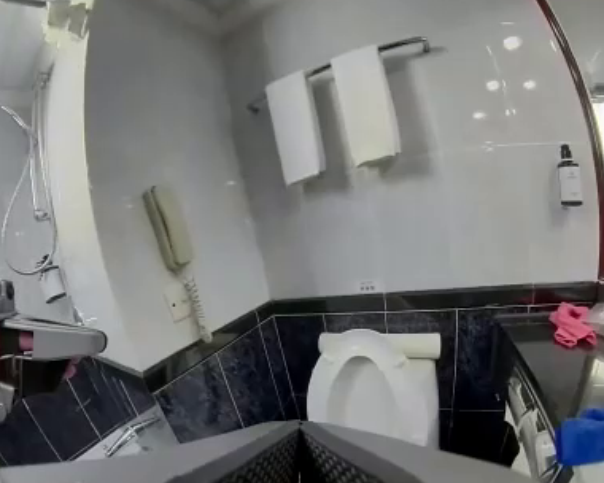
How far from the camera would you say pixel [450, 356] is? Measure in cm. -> Looks like 66 cm.
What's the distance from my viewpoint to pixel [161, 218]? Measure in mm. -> The depth is 570 mm.
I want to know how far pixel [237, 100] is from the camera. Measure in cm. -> It's roughly 94 cm from the lens.
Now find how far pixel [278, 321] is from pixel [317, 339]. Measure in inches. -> 7 in
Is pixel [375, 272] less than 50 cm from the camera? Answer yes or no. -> no
